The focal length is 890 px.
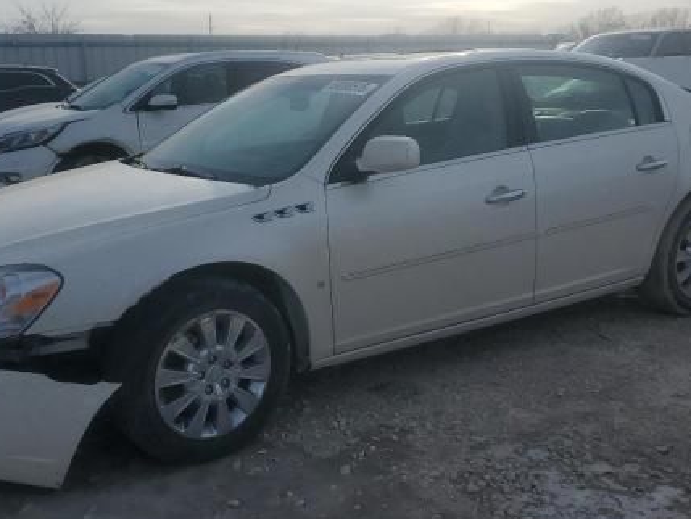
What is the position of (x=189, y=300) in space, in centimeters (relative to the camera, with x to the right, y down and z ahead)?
(-61, 16, 345)

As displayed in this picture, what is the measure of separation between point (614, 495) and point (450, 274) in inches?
51.6

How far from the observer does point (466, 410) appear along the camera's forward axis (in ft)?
13.5

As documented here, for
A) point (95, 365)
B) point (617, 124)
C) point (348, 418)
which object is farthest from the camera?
point (617, 124)

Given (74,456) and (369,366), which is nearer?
(74,456)

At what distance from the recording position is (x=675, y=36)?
51.1 ft

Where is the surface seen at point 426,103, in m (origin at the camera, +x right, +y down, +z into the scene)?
(0.39, -0.76, 4.34)

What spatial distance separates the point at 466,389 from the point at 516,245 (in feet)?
2.47

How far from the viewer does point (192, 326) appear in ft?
11.4

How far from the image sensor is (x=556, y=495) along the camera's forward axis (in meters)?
3.35

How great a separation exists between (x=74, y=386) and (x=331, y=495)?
40.9 inches

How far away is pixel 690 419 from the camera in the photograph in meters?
4.00

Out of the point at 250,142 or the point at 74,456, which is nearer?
the point at 74,456

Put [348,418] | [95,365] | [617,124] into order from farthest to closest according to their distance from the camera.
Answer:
[617,124] → [348,418] → [95,365]

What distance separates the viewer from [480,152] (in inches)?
174

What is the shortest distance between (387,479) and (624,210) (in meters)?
2.26

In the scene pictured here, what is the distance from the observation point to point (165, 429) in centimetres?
345

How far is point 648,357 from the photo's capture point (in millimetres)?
4787

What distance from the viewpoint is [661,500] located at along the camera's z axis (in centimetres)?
331

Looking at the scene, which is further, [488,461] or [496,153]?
[496,153]

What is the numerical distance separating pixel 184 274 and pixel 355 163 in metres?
0.97

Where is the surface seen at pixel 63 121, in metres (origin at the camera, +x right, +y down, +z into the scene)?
(-2.76, -1.35, 8.63)

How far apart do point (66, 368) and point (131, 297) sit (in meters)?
0.35
